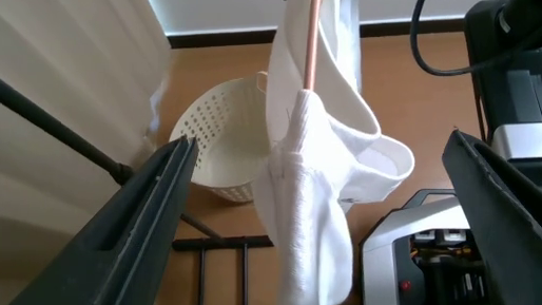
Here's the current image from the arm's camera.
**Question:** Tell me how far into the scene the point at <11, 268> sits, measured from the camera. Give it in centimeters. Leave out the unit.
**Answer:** 71.9

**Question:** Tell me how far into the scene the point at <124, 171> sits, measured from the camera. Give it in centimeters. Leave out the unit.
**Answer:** 58.1

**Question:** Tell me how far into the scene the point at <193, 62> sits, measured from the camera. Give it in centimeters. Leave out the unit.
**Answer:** 154.0

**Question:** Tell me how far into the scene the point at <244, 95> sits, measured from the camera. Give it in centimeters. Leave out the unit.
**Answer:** 123.4

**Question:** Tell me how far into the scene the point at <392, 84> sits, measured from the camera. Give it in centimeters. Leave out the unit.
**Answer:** 144.0

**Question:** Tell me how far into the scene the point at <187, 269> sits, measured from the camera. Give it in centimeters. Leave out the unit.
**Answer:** 129.6

